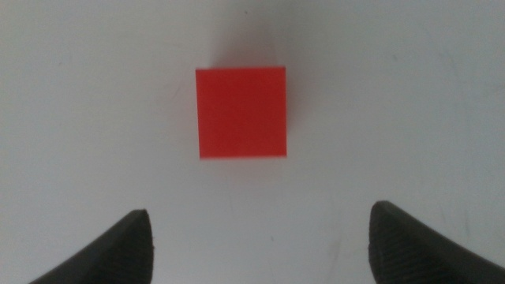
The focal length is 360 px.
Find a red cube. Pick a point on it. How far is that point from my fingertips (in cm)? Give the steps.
Where the fingertips would meet: pixel (267, 229), depth ≈ 11.9 cm
Red cube: pixel (242, 112), depth ≈ 18.7 cm
Forward = object depth - fingertip depth = 18.7 - 11.9 = 6.8 cm
Right of the fingertips ≈ -1.1 cm
Down from the fingertips ≈ -4.5 cm
Total distance = √(forward² + right² + down²) = √(6.8² + (-1.1)² + (-4.5)²) = 8.2 cm
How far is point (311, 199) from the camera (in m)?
0.250
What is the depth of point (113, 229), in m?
0.102
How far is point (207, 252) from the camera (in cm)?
25.4
